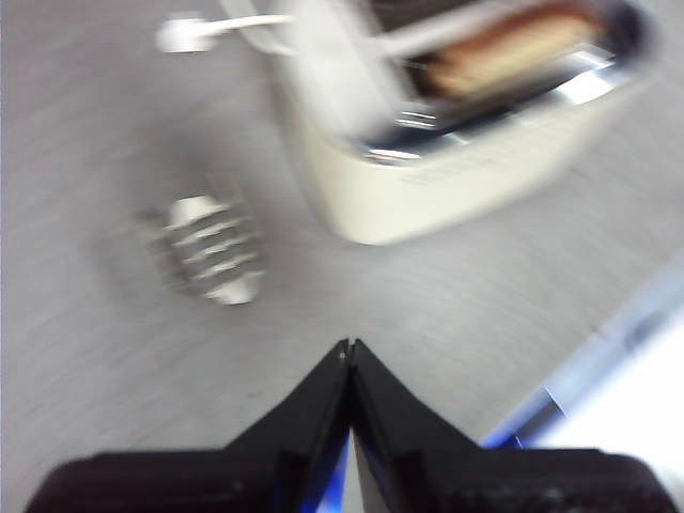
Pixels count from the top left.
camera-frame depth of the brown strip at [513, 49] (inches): 12
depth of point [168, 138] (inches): 20
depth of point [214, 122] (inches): 20
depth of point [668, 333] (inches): 18
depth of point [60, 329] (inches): 17
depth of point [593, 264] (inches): 19
